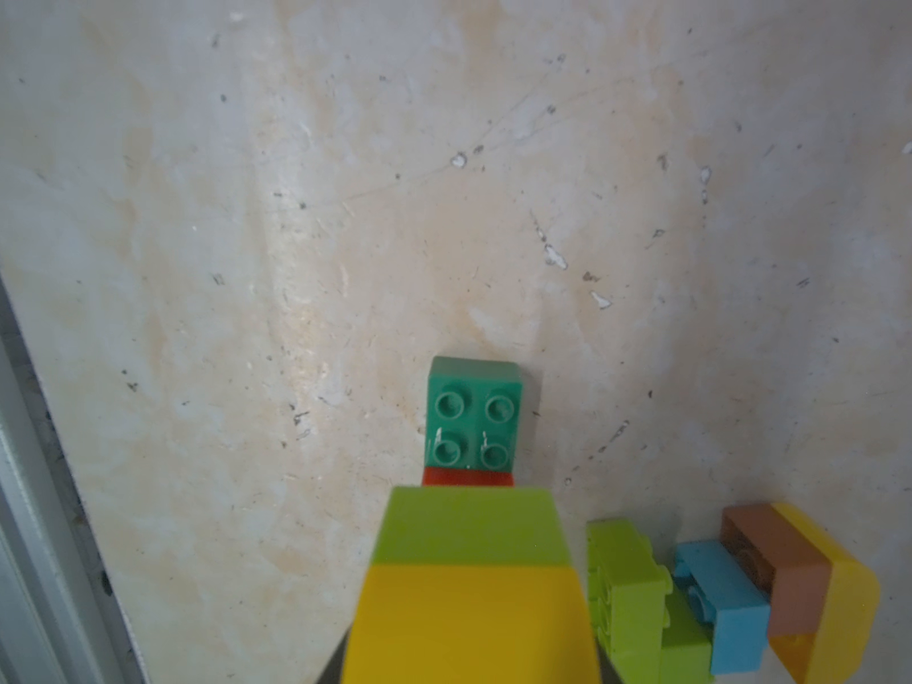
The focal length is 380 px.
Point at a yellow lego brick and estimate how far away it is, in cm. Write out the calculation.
Pixel: (446, 623)
Opposite edges: (353, 624), (589, 624)
Apparent span = 589 - 353 = 236 px
Physical span ~ 3.7 cm
Depth = focal length * physical span / apparent span = 380 * 3.7 / 236 = 6.0 cm
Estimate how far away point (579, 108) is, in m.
0.12
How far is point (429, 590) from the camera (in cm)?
6.2
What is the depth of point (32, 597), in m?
0.18
